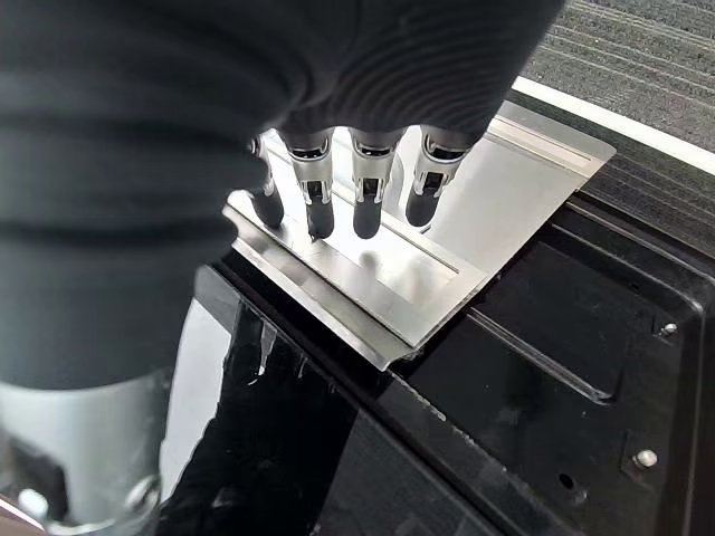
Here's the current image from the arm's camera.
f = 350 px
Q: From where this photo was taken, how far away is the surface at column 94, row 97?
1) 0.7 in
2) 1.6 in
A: 2
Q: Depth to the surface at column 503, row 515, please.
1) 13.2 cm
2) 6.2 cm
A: 1
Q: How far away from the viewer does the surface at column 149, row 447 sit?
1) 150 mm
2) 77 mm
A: 2
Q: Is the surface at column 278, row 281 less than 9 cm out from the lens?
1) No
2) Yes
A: 1
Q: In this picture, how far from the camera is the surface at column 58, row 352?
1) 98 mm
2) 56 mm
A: 2
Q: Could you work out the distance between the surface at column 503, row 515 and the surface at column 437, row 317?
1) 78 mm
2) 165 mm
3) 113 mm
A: 1
